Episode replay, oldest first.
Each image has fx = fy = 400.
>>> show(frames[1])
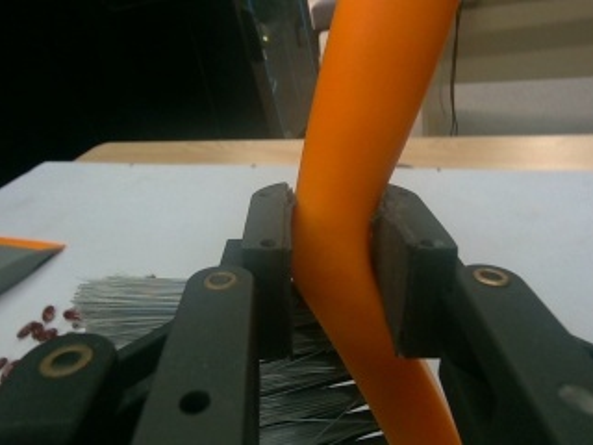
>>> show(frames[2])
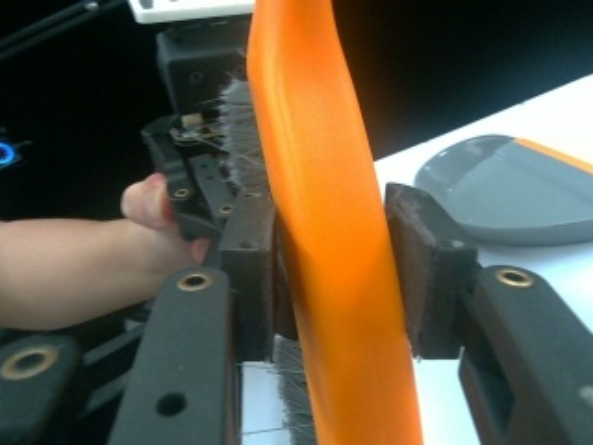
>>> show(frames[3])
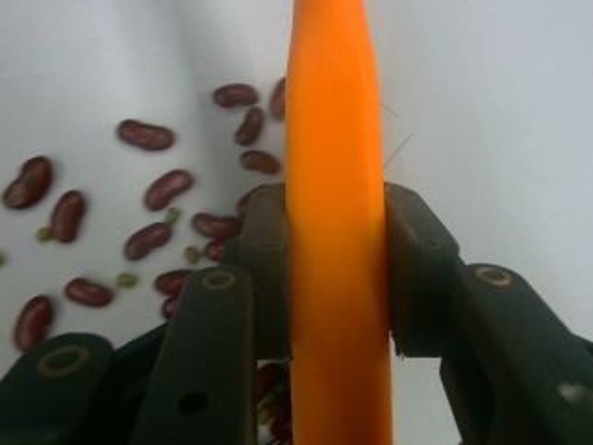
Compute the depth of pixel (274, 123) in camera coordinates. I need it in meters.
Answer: About 0.15 meters from the camera.
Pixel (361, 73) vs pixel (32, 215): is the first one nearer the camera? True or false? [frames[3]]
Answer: True
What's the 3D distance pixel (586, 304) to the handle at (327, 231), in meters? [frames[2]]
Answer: My estimate is 0.23 meters.
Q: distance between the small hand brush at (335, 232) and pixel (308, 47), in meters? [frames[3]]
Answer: It's about 0.04 meters.
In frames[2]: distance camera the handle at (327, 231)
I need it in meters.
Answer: Somewhere near 0.08 meters.
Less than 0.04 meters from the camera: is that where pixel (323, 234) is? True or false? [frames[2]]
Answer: False
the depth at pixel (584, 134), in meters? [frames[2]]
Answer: Estimated at 0.38 meters.
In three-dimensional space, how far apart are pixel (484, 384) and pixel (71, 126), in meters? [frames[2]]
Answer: Around 1.13 meters.
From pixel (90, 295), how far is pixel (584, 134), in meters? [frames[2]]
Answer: Best guess: 0.49 meters.
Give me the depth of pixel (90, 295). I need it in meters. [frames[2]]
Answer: About 0.36 meters from the camera.
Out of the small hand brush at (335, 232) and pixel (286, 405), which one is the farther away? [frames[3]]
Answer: That would be pixel (286, 405).
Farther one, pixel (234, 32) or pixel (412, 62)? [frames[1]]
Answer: pixel (234, 32)
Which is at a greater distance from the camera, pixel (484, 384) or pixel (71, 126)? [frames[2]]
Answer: It would be pixel (71, 126).
